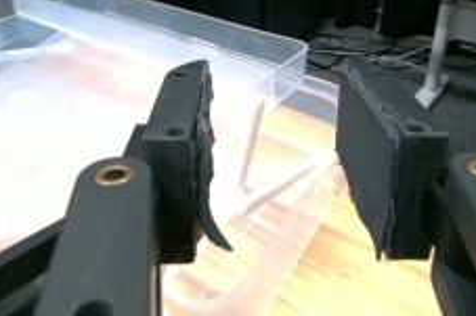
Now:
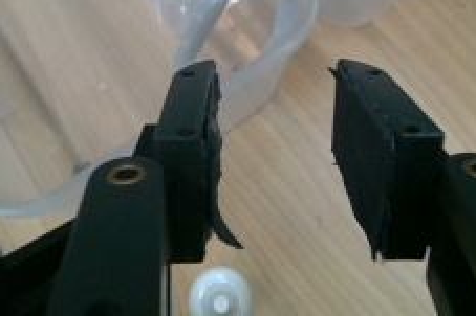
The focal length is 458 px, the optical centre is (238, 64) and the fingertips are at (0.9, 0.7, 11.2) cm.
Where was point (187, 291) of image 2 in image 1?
out of view
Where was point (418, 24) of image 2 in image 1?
[313, 309]
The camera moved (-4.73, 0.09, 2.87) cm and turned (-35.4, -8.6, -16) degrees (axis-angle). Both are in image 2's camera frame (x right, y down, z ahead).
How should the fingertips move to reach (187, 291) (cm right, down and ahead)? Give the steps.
Same point in image 1: out of view, so can't triangulate
Estimated depth ≈ 25.9 cm
Right of the camera ≈ -2.9 cm
Down from the camera ≈ 13.0 cm
Offset = (right, down, depth) - fingertips = (-2.9, 13.0, 25.9) - (0.9, 0.7, 11.2) = (-3.8, 12.3, 14.7) cm
Between the fingers? no
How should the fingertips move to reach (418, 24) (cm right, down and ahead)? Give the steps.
Same point in image 1: (313, 309)
Lens distortion: small
With the camera's turn undone = (313, 309) rotated by (35.4, 8.6, 16) degrees = (346, 30)
Parallax in x = 346 - 418 = -72 px
Pixels from centre = 346 - 238 = 108 px
Depth = (focal length * move right - pixels from centre * move ahead) / parallax = (458 * (-4.73) - 108 * 2.87) / (-72) = (-2166.34 - 309.96) / (-72) = -2476.3 / (-72) = 34.4 cm
Right of the camera = (x - centre x) * depth / focal length = (418 - 238) * 34.4 / 458 = 13.5 cm
Down from the camera = (y - centre y) * depth / focal length = (24 - 64) * 34.4 / 458 = -3.0 cm
Offset = (right, down, depth) - fingertips = (13.5, -3.0, 34.4) - (0.9, 0.7, 11.2) = (12.6, -3.7, 23.2) cm
Between the fingers? no
